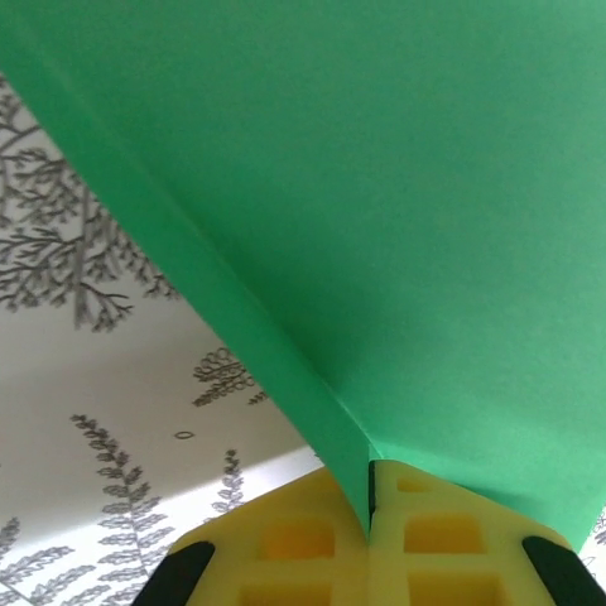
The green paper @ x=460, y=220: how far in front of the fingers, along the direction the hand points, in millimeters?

That'd be 10 millimeters.

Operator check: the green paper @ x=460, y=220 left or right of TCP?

Hmm, right.

